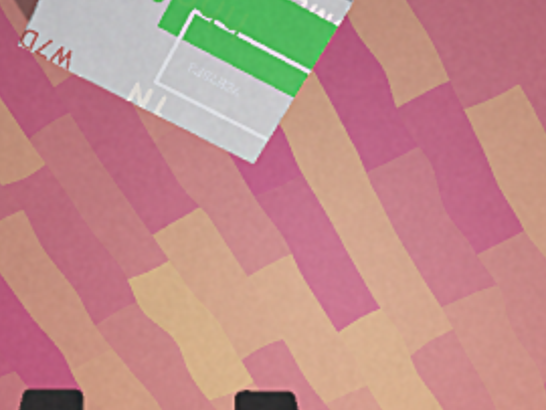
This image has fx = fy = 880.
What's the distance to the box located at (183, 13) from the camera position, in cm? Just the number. 37.1
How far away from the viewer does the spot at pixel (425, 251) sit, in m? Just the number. 0.468
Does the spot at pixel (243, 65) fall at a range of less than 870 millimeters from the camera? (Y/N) Y
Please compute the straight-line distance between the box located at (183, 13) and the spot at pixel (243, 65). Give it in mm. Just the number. 35
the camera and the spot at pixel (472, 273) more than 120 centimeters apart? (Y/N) N
